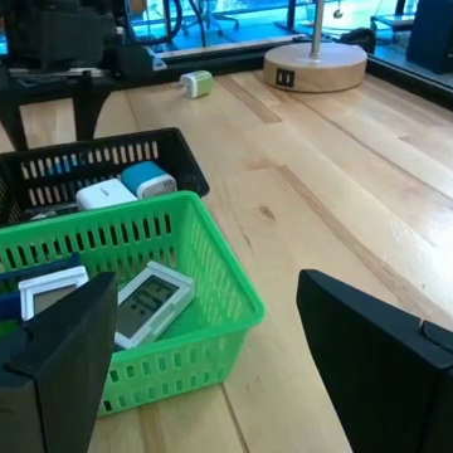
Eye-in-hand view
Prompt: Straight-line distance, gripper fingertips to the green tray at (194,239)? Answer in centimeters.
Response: Approx. 14.3 centimeters

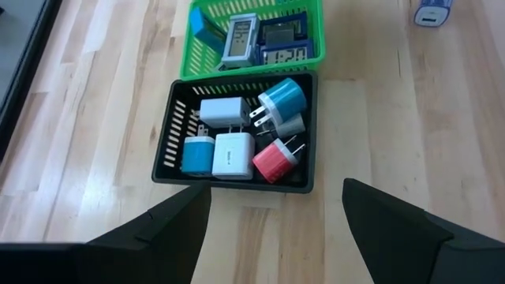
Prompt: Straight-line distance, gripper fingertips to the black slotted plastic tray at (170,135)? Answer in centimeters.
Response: Approx. 19.0 centimeters

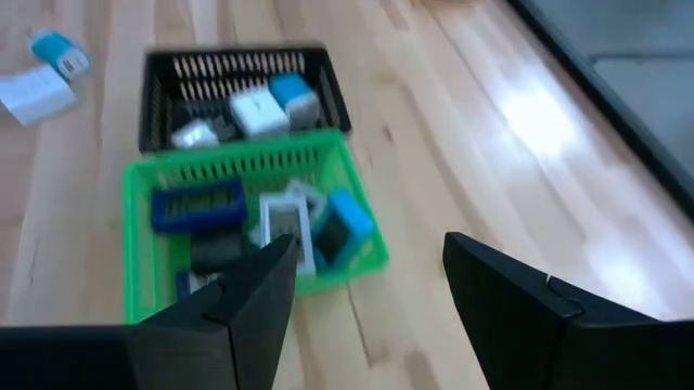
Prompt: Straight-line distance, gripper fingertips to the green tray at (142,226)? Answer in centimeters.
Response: Approx. 17.9 centimeters

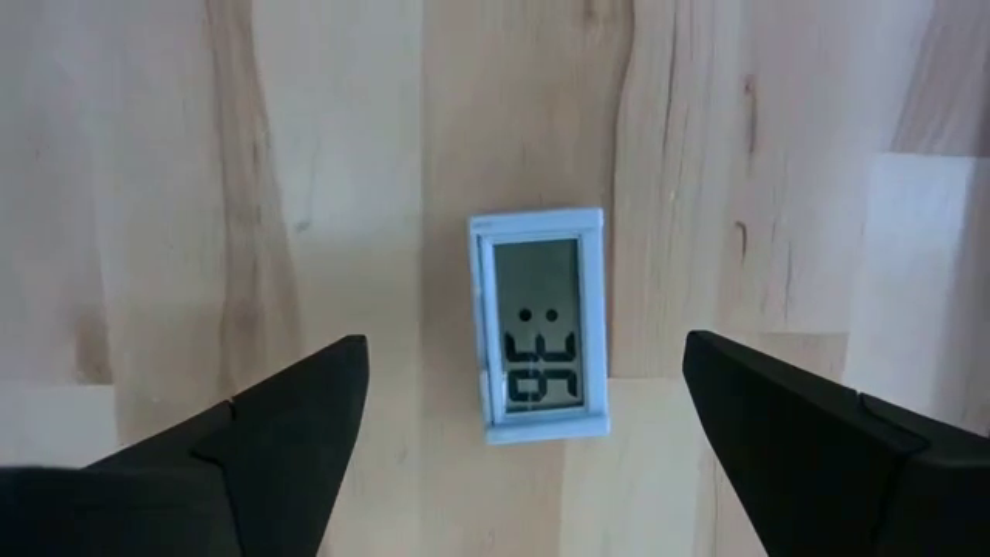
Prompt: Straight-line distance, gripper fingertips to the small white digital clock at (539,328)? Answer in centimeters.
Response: Approx. 2.6 centimeters

